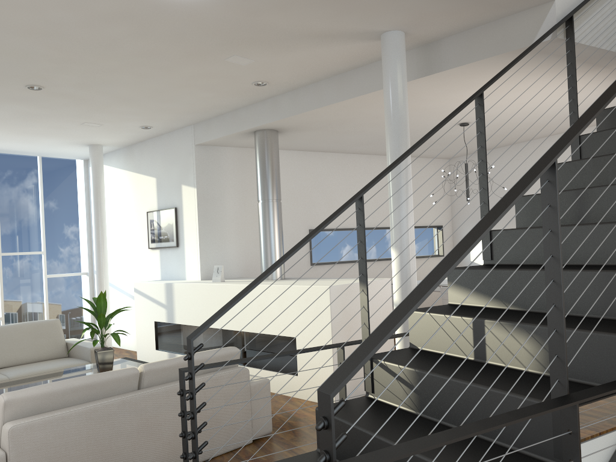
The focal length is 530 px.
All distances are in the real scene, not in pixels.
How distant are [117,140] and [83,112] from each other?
1.22 m

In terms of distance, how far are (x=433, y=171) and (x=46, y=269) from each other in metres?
5.04

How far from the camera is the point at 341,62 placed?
3.73 meters

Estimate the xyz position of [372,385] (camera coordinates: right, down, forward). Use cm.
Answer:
(26, 57, 216)

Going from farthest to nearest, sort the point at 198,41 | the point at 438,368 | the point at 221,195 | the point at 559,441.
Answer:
the point at 221,195 > the point at 198,41 > the point at 438,368 > the point at 559,441

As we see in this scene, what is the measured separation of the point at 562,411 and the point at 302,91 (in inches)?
134

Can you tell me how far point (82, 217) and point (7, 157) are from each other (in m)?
1.12

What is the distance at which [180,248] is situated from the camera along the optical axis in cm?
556

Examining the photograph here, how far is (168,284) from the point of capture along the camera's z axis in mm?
5158

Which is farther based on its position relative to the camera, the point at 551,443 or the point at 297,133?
the point at 297,133

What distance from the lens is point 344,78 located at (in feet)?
13.0

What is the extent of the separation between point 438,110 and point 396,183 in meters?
1.52

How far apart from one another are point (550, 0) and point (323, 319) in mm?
2385

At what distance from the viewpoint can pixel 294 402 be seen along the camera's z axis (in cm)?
388

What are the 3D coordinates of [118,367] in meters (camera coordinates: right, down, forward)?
(-1.43, 0.93, 4.02)

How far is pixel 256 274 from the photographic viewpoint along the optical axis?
5.63 metres

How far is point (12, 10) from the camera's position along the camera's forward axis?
2720 mm

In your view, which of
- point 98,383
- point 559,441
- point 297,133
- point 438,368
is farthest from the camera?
point 297,133

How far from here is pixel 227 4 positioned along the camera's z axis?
277 cm

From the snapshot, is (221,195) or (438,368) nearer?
(438,368)

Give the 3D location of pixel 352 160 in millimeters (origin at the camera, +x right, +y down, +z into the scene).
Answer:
(522, -992, 6292)

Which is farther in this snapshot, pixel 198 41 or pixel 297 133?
pixel 297 133

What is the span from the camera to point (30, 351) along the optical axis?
4708mm
